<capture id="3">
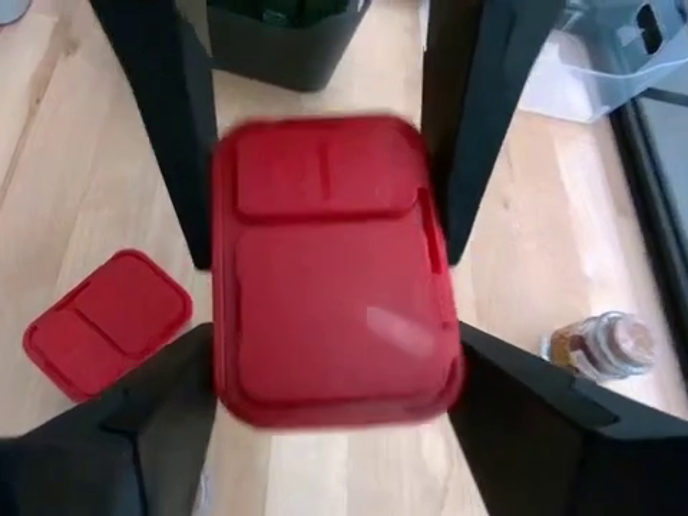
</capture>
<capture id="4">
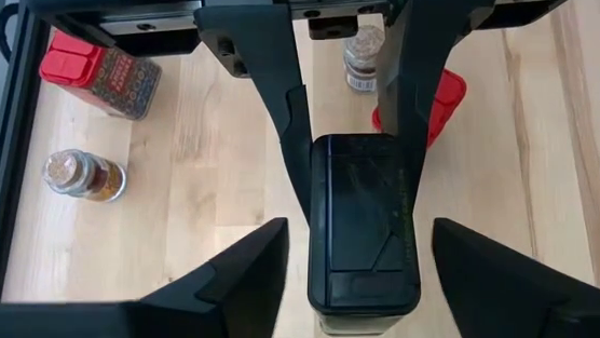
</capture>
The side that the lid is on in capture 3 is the left.
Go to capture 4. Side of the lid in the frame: left.
